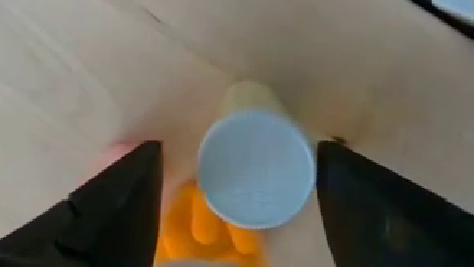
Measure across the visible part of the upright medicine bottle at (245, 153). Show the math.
True size ≈ 2.7 cm
Edge pixels: (207, 134), (312, 187)
Apparent size = √((312 − 207)² + (187 − 134)²) = 118 px
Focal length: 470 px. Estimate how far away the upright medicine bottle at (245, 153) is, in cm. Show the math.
Distance from the camera = focal length × true size / apparent size = 470 × 2.7 / 118 = 10.8 cm
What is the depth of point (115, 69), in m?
0.167
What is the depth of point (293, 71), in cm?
16.2
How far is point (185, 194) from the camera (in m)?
0.167
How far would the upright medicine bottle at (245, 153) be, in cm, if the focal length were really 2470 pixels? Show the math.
Distance from the camera = focal length × true size / apparent size = 2470 × 2.7 / 118 = 56.5 cm
